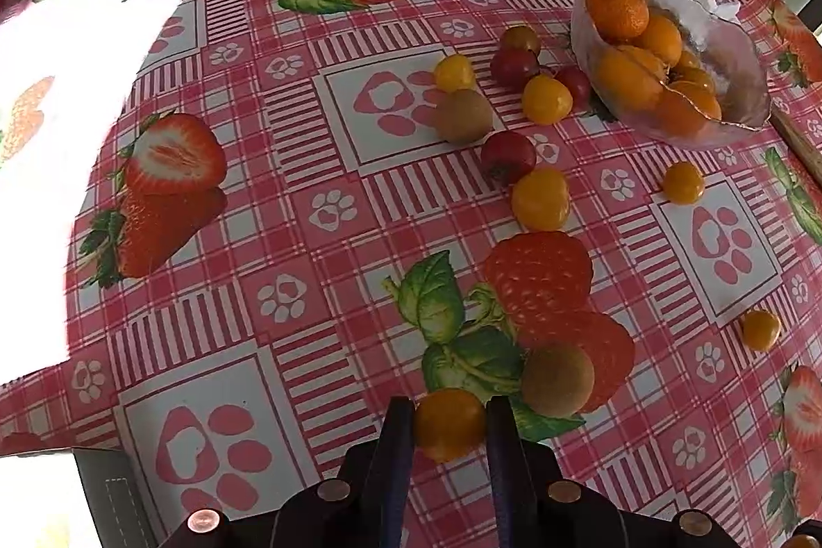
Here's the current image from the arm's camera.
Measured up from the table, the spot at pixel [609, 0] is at 5 centimetres.
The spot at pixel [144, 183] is 0 centimetres above the table.
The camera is 15 centimetres above the table.
